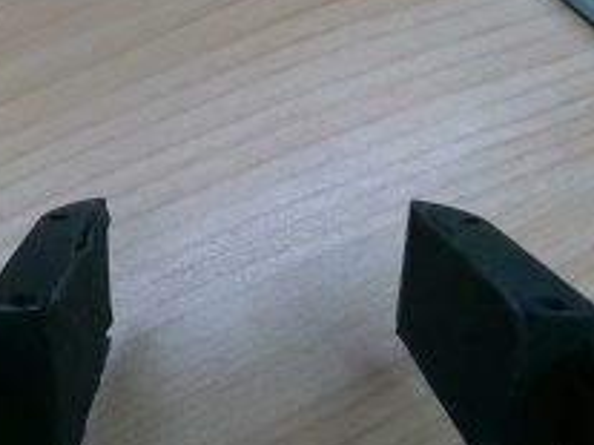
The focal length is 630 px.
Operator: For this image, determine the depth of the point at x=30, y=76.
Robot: Around 14.0 centimeters
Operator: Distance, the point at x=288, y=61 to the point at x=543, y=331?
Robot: Around 9.9 centimeters
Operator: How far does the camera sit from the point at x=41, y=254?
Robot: Around 7.5 centimeters
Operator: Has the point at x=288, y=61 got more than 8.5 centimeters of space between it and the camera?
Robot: Yes
